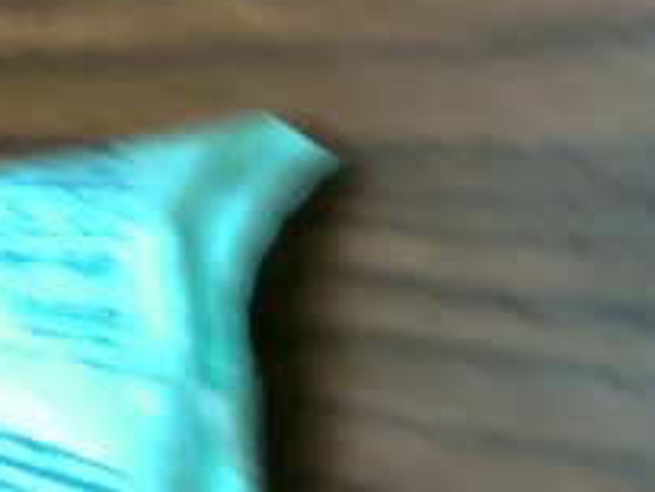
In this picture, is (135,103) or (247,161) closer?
(247,161)

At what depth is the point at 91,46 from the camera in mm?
150

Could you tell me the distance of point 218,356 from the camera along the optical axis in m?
0.120

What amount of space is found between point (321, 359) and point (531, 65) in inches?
1.73

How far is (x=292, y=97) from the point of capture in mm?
136

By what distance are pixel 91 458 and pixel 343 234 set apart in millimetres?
42

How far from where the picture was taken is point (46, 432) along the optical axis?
0.420ft

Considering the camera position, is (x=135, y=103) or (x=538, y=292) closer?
(x=538, y=292)

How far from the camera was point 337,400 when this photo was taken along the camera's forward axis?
0.132m

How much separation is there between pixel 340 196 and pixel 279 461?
0.117 ft

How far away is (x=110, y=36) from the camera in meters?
0.149

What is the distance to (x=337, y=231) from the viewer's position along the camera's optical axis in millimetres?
132

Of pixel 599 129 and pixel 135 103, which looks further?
pixel 135 103

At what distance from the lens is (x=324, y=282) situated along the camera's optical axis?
0.133 m

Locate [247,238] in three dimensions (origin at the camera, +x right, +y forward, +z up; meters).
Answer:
(-0.010, 0.123, 0.001)

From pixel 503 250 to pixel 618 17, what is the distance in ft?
0.093

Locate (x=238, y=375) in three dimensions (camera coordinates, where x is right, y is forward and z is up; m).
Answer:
(-0.011, 0.122, -0.015)

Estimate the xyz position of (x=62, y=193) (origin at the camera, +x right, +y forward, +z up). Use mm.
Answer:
(-32, 126, 6)

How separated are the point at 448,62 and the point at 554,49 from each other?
1.2cm

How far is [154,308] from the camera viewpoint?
0.120m

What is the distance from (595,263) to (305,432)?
43 mm
